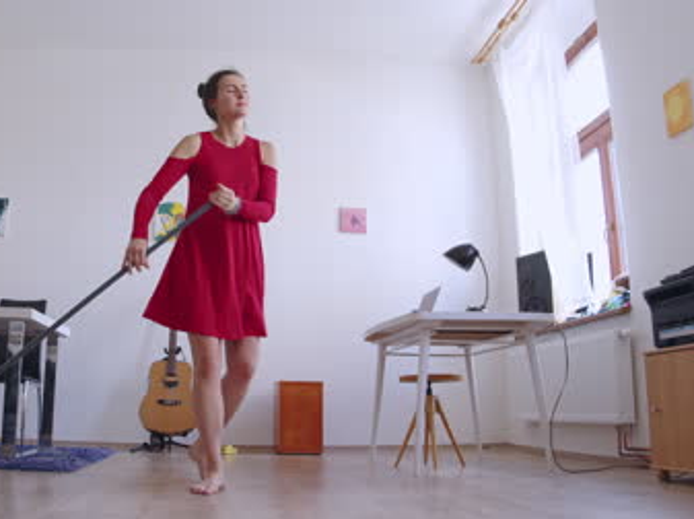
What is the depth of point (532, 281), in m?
3.488
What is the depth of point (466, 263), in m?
3.682
